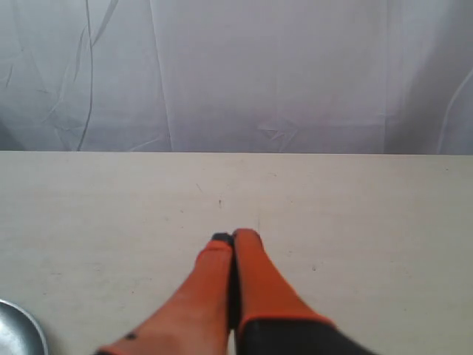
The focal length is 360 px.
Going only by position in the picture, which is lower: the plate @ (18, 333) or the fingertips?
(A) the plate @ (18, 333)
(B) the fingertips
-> A
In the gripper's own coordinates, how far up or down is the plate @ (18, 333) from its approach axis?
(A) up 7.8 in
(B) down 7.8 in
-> B
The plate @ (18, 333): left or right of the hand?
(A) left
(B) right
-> A
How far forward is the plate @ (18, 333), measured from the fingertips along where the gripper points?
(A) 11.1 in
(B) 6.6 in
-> B
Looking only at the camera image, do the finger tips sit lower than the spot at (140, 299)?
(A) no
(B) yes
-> A
